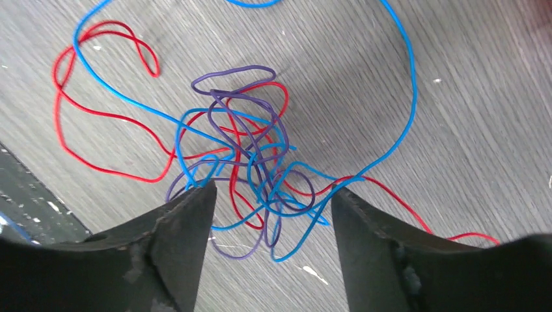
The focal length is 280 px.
Camera-to-point at (483, 240) range (inches)? 7.6
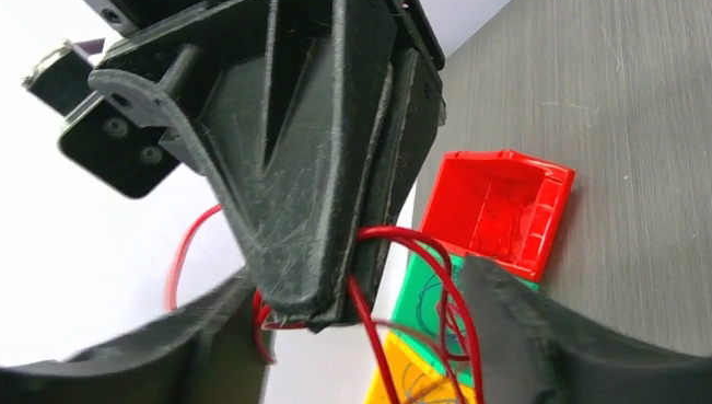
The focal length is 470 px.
Camera-to-point at (200, 36) range (inches)? 5.4
